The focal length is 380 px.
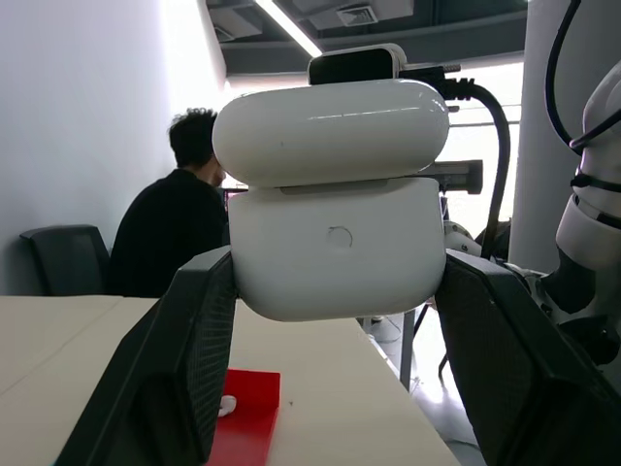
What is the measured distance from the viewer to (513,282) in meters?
0.074

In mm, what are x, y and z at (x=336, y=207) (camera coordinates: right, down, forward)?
(6, -7, 89)

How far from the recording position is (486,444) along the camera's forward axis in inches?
2.81

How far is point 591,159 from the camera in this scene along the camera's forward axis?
28.7 centimetres

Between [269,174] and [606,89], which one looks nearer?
[269,174]

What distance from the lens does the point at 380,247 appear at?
8.9 cm

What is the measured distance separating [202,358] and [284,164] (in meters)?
0.041

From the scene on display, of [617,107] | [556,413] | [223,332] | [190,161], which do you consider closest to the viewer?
[556,413]

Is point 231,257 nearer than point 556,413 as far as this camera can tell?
No

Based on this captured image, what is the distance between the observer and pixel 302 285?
89mm

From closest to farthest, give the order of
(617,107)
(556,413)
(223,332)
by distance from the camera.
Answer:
(556,413)
(223,332)
(617,107)

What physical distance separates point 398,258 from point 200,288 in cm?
4.4

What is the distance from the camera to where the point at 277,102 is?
0.079 metres

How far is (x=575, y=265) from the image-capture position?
317 millimetres

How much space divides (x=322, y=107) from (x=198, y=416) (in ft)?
0.206

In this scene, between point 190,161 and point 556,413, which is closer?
point 556,413

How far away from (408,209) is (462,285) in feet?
0.068

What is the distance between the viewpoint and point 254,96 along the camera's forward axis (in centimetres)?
7.9

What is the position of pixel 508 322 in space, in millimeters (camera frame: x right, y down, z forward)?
(34, 15, 65)

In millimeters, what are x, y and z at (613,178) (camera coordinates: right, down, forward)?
(221, -42, 275)

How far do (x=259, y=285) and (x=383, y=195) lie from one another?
0.036 metres

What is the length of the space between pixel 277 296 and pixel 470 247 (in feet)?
0.628

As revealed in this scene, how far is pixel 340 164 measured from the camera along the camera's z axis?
0.081m
